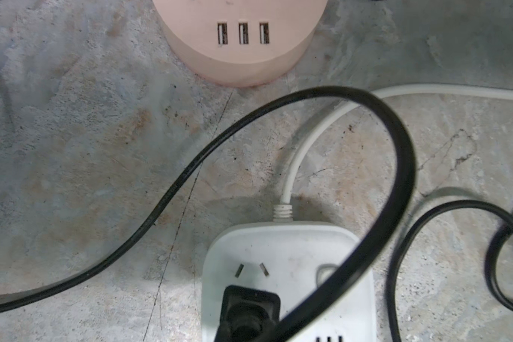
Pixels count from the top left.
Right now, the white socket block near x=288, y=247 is 53 millimetres from the gripper tips.
